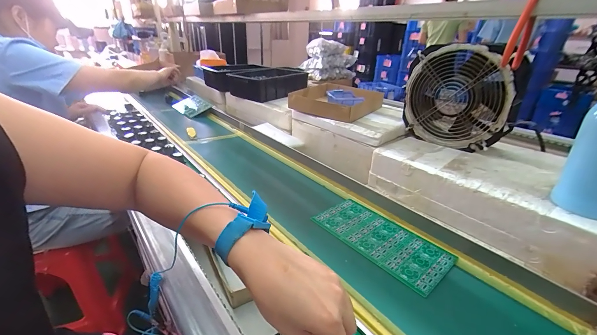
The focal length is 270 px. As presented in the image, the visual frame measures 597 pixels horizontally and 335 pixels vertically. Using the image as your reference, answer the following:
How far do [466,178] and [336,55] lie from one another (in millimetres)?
1906

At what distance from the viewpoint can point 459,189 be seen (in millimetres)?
492

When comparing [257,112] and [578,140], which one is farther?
[257,112]

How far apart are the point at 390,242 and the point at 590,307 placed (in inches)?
8.49

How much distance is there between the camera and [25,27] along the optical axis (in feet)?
2.511

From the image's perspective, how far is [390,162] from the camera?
597 mm

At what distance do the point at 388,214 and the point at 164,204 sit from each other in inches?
14.04

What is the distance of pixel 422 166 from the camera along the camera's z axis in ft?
1.803

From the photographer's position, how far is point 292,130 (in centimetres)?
89.0

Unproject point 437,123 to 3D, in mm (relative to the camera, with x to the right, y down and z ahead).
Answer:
(322, -102, 630)

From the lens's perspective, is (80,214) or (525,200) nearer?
(525,200)

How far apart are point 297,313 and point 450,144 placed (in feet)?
1.838

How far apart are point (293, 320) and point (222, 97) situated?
1142mm

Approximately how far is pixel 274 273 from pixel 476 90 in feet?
1.817

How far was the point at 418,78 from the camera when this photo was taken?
621 millimetres

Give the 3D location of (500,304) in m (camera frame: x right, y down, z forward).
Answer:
(0.243, 0.165, 0.328)

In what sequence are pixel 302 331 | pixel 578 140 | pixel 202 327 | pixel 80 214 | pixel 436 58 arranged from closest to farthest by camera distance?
pixel 302 331 < pixel 202 327 < pixel 578 140 < pixel 436 58 < pixel 80 214

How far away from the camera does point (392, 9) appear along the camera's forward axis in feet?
1.715

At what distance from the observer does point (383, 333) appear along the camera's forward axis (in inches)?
11.52

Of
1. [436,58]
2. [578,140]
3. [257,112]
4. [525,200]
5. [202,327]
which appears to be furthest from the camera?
[257,112]

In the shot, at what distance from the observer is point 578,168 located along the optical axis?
1.300 ft

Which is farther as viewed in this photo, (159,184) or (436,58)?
(436,58)

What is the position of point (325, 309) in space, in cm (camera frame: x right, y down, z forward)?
(2.2, 11.2, 21.4)
